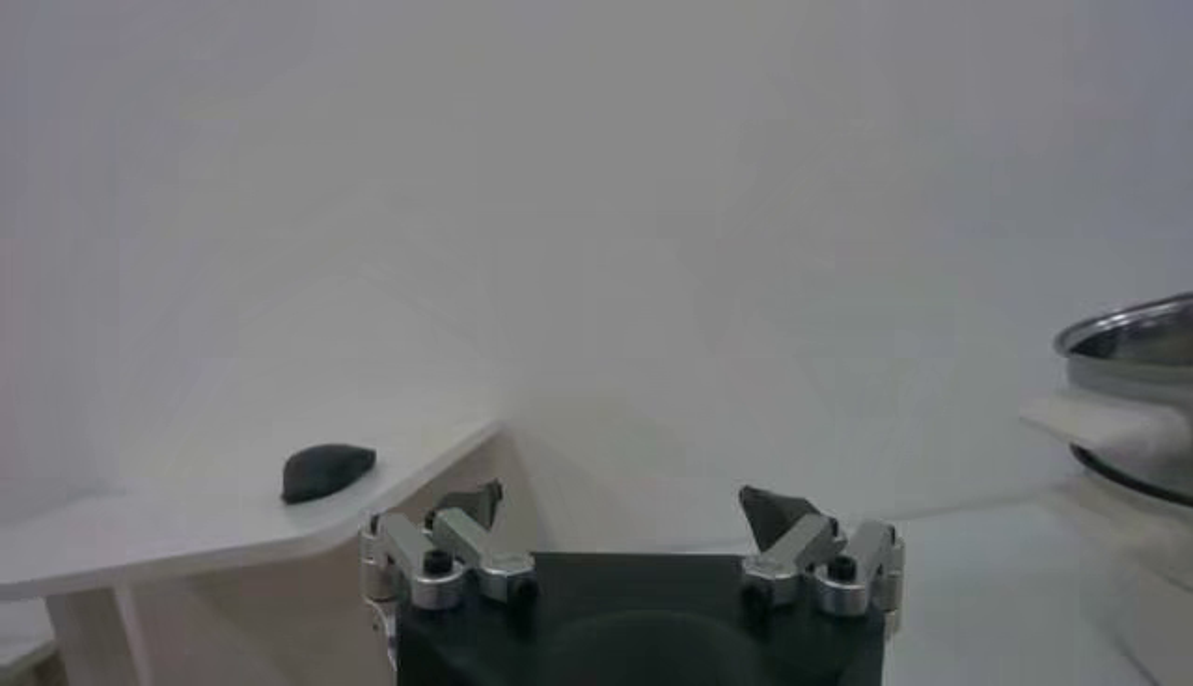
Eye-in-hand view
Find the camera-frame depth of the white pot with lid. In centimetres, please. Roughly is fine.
33 cm
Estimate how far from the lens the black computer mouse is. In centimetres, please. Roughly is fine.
55 cm
